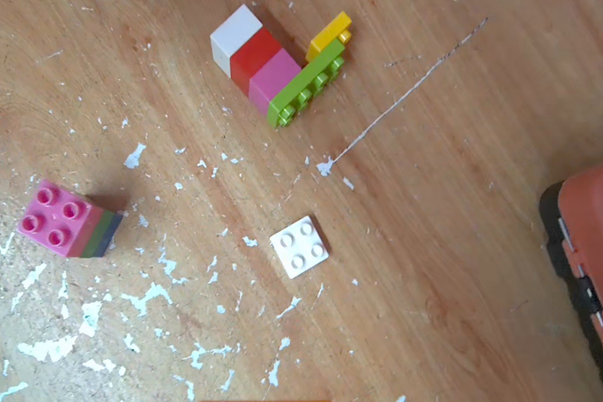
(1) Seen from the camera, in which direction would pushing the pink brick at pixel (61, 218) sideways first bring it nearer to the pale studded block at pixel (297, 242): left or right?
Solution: right
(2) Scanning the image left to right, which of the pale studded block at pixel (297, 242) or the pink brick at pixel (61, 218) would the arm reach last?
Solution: the pale studded block
